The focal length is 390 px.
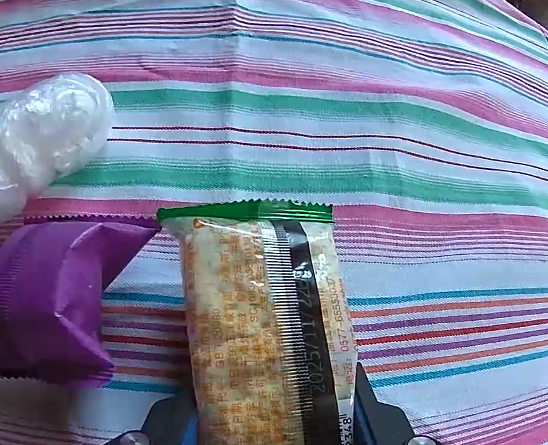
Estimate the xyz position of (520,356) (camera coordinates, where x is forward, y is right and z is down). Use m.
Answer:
(0.136, 0.108, 0.055)

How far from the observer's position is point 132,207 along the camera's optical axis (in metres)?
0.144

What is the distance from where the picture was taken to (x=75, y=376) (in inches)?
3.44

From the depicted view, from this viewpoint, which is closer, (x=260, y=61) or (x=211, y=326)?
(x=211, y=326)

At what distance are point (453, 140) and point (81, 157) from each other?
0.181m

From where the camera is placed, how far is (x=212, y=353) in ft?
0.318

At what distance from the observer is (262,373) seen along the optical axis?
96 millimetres

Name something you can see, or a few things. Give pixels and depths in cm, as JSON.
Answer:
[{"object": "cracker packet", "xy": [260, 320], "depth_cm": 10.2}]

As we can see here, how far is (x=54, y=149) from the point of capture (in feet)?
0.408

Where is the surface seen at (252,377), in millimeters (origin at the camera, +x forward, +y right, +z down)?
(95, -6, 40)

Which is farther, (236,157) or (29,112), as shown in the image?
(236,157)

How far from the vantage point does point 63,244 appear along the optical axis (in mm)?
94

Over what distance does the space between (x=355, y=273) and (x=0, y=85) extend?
0.687ft

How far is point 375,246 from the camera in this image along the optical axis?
151 millimetres

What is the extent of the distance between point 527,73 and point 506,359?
0.250 metres

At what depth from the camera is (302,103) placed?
184 millimetres

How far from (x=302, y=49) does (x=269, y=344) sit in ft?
0.558
